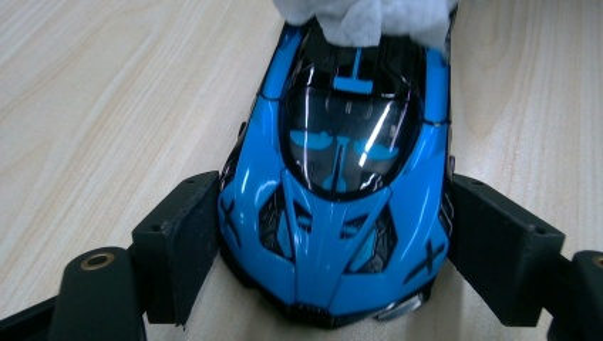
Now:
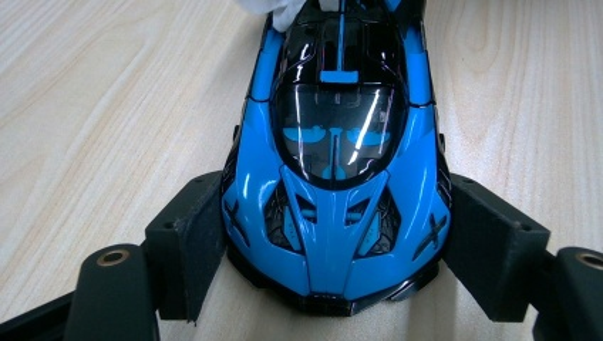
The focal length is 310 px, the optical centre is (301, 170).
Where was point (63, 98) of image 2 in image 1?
[70, 84]
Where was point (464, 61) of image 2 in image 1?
[473, 55]
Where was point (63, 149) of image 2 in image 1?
[70, 135]
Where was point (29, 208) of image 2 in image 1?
[36, 191]
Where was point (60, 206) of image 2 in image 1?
[67, 191]
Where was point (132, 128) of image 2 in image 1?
[139, 115]
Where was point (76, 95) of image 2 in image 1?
[83, 81]
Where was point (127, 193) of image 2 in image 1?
[133, 180]
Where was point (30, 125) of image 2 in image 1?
[38, 110]
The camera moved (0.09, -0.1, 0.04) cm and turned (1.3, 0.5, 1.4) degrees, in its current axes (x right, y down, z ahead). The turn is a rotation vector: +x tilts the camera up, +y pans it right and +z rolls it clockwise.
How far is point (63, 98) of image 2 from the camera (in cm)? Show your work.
In image 1: (70, 84)
Lens distortion: small
Without the rotation = (70, 84) rotated by (-1.3, -0.5, -1.4) degrees = (65, 97)
Disparity in x = 65 − 63 = 2 px, too small to triangulate
Depth by eye ≈ 14.3 cm
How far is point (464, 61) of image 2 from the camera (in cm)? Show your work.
In image 1: (473, 55)
Lens distortion: small
Without the rotation = (473, 55) rotated by (-1.3, -0.5, -1.4) degrees = (465, 59)
Disparity in y = 59 − 61 = -2 px, too small to triangulate
Depth by eye ≈ 13.9 cm
